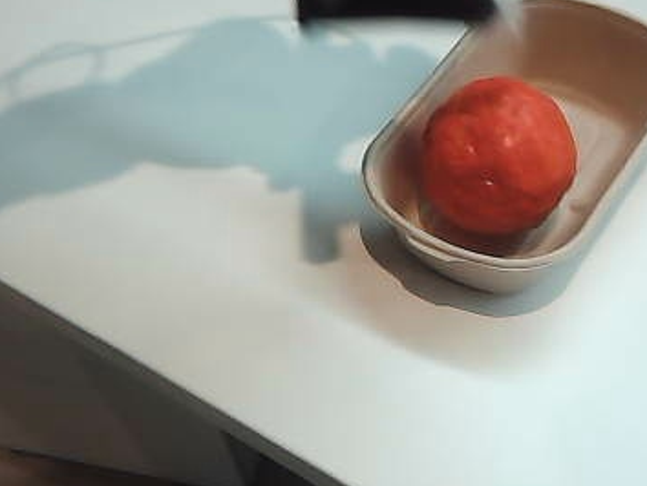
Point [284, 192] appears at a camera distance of 45.1 cm.
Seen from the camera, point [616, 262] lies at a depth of 41.1 cm.
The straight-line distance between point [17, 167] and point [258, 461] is 72.7 cm.
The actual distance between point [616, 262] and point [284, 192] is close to 17.6 cm.
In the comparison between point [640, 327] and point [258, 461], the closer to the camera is point [640, 327].
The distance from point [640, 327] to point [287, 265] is 17.4 cm.
